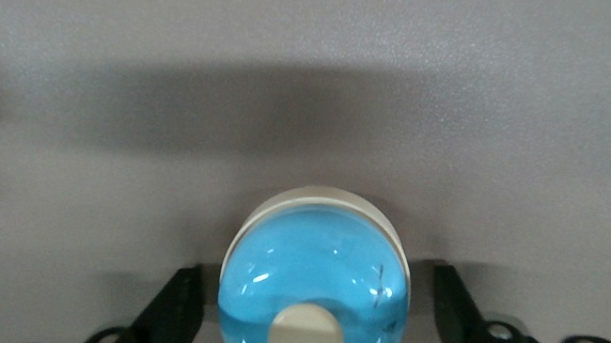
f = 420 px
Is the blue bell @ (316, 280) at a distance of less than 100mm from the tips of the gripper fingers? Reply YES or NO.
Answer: YES
